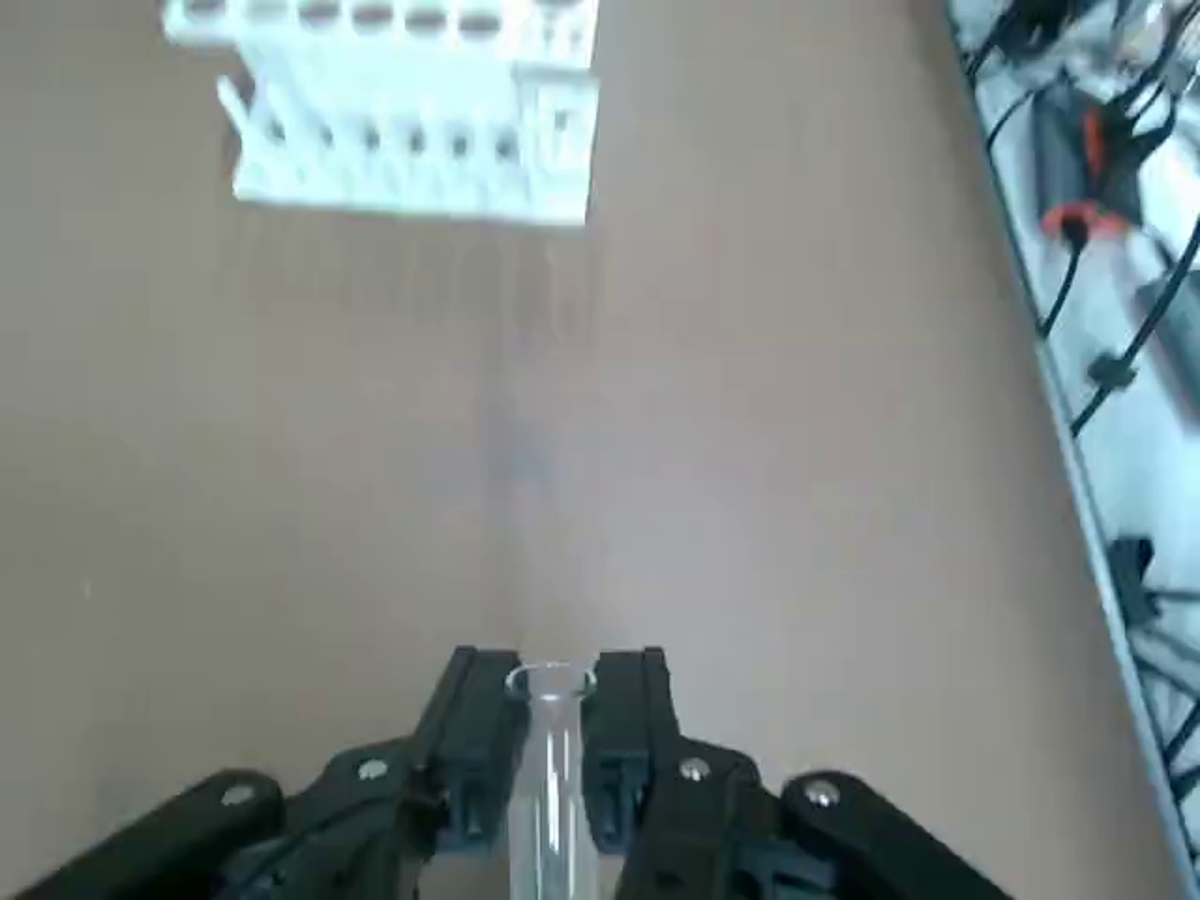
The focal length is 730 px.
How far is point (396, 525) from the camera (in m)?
0.387
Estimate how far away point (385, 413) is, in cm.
40.7
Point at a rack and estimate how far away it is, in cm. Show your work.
Pixel: (405, 104)
Edges: (227, 113), (597, 113)
Apparent size = 597 − 227 = 370 px
Real size ≈ 23.3 cm
Distance from the camera = focal length × real size / apparent size = 730 × 23.3 / 370 = 46.0 cm
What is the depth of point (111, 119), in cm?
46.6
